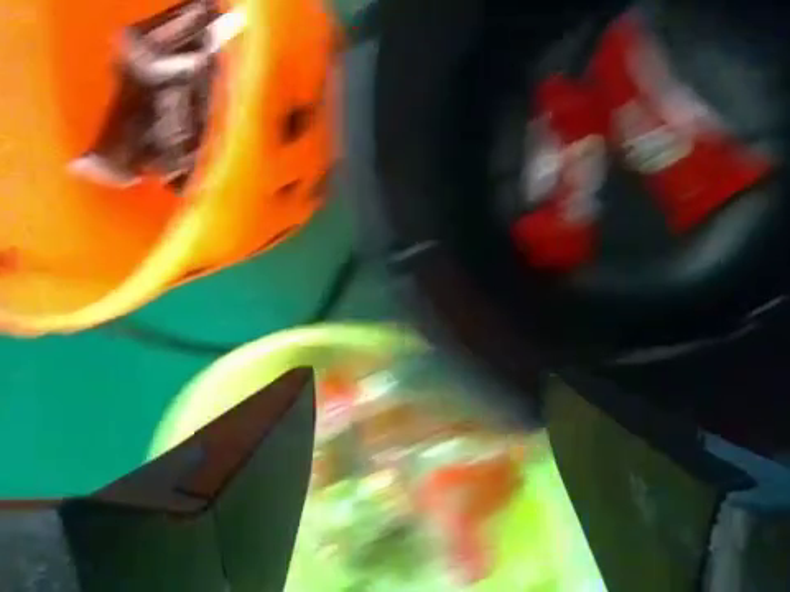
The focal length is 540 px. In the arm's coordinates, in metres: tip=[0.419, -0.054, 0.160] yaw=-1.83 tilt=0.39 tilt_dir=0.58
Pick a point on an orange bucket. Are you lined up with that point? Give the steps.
Orange bucket: at (33, 247)
Spot straight below the gripper: (462, 357)
Offset right in the image ≈ -0.182 m
Offset up in the image ≈ 0.028 m
Image right, in the arm's axes = (cos(yaw), sin(yaw)) = (cos(-1.83), sin(-1.83)) = (-0.256, -0.967)
Image up, in the arm's axes = (-sin(yaw), cos(yaw)) = (0.967, -0.256)
Move = offset right × image right + offset up × image up = -0.182 × (-0.256, -0.967) + 0.028 × (0.967, -0.256) = (0.074, 0.169) m
New position = tip + move = (0.419, -0.054) + (0.074, 0.169) = (0.493, 0.115) m
Distance to move = √(0.074² + 0.169²) = 0.184 m
Lined up (within 0.02 m)? 0.184 ≥ 0.02, so no
